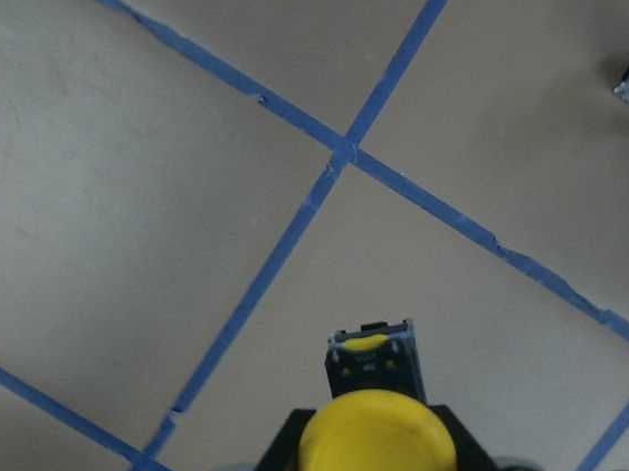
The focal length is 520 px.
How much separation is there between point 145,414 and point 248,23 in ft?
0.835

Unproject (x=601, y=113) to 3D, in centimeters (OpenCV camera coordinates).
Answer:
(16.7, -7.1, 29.8)

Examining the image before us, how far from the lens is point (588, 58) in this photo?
0.966ft

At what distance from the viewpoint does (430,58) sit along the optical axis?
0.991 feet

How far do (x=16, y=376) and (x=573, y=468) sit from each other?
37.0 centimetres

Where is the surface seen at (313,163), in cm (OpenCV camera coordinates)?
(-0.1, -4.3, 31.5)

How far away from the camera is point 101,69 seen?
0.315 metres

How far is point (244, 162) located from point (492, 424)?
0.229m

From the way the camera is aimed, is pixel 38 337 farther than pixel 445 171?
Yes

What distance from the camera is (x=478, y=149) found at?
0.307 meters

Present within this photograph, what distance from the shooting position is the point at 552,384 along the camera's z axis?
0.322 meters

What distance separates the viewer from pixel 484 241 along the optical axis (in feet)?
1.030

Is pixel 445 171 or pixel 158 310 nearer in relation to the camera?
pixel 445 171

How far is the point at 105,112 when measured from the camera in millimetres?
318

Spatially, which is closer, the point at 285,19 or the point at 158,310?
the point at 285,19

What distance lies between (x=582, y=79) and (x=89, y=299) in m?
0.327

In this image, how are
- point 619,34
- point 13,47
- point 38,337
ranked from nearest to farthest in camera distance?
1. point 619,34
2. point 13,47
3. point 38,337

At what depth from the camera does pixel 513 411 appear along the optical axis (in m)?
0.326

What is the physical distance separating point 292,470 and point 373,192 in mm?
213

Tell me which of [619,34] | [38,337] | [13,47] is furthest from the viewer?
[38,337]

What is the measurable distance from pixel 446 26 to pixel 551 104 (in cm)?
7.6

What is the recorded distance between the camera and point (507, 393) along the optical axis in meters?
0.325

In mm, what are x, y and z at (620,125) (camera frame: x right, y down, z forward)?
(178, -64, 298)
